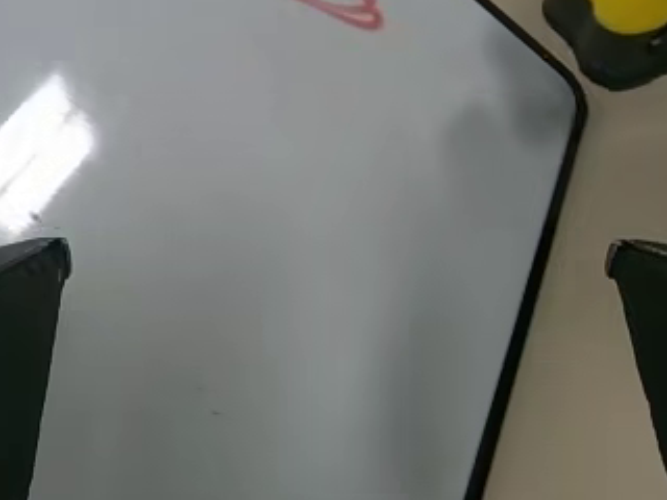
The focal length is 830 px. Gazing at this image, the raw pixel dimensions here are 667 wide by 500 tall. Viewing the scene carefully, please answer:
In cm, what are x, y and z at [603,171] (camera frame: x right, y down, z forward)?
(7.8, -2.3, 24.2)

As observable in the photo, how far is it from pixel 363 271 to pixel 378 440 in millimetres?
40

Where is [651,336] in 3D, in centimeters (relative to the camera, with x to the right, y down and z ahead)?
(3.7, 1.0, 9.9)

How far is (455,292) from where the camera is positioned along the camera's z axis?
0.211 metres

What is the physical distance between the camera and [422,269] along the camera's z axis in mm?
209

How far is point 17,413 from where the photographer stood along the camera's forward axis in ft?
0.270

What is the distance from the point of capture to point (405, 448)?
0.184 m

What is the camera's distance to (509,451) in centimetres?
18.3

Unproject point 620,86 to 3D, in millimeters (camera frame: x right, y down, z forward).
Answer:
(69, -40, 202)

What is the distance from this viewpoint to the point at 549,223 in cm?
23.0

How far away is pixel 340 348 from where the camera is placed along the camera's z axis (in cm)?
18.7

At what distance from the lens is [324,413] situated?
0.179 m

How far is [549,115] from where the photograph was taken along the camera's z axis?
256 mm
